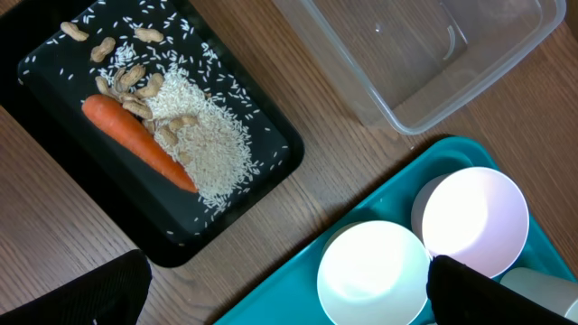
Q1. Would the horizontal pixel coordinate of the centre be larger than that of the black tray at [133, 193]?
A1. Yes

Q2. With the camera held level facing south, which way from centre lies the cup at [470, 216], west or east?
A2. West

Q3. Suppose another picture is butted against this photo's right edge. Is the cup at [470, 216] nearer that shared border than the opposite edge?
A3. Yes

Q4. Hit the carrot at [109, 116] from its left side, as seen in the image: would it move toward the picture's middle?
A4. Yes

